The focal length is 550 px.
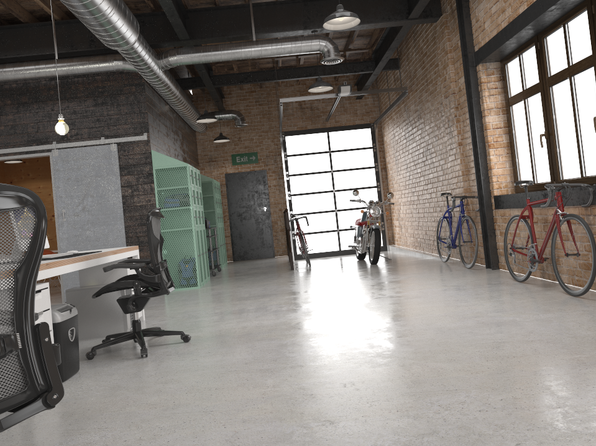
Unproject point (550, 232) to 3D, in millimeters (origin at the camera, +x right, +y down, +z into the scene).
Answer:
(2299, 83, 5047)

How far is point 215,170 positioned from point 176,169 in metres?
5.05

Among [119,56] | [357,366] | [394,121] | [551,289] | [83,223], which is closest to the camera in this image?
[357,366]

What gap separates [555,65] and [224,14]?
4542 millimetres

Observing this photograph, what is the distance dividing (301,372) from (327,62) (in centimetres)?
541

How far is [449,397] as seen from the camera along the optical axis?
2582 millimetres

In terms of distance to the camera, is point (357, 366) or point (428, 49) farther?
point (428, 49)

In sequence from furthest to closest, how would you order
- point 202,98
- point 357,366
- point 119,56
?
1. point 202,98
2. point 119,56
3. point 357,366

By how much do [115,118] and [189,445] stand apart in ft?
21.6

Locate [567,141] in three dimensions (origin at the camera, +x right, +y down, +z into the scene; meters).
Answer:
(2.68, -0.81, 5.49)

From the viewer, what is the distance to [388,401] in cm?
262

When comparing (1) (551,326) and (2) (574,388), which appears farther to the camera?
(1) (551,326)

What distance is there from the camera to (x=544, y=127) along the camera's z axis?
19.4 ft

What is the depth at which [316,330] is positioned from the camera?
4.36m

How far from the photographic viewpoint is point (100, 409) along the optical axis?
291cm

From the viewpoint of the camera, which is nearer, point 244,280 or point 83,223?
point 83,223

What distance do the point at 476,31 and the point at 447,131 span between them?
170cm

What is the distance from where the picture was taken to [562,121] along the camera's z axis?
18.2ft

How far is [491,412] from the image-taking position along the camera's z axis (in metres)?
2.36

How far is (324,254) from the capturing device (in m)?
13.2

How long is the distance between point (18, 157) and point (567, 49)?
723 centimetres

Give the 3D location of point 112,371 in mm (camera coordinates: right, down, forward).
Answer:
(-1238, 987, 3695)

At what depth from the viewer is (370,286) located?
654cm
